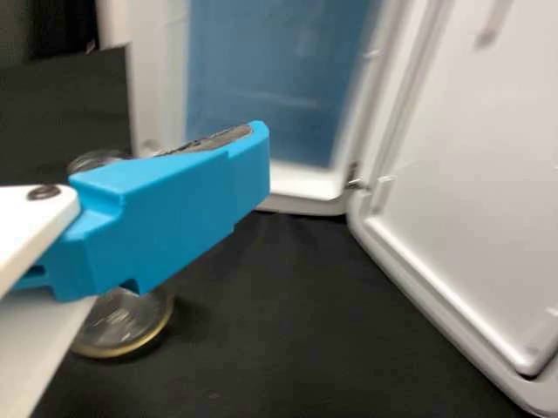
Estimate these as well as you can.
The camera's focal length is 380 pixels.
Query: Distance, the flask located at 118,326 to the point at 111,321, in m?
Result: Around 0.008 m.
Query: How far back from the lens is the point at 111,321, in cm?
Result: 29.5 cm.
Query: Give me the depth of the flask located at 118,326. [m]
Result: Roughly 0.291 m.
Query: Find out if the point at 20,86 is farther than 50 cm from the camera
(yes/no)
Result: yes
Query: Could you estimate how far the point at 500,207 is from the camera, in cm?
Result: I'd estimate 27.5 cm.
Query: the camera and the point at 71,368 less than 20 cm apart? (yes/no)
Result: no
